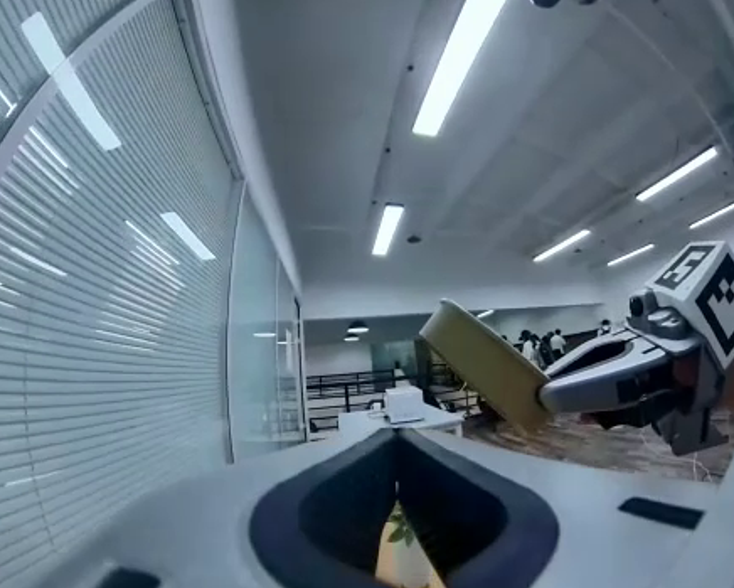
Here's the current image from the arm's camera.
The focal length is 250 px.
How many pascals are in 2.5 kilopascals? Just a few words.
2500 pascals
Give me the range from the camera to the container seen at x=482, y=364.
0.20 m
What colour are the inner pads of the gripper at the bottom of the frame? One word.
Black
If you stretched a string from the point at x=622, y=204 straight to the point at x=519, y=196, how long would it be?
2.46 m
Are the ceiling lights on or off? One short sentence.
The ceiling lights are on.
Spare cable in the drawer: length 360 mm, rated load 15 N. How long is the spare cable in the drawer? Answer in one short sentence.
The spare cable is 360 mm long.
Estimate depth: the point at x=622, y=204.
3.50 m
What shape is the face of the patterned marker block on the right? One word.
Square
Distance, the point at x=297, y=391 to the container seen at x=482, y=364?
3.92 m
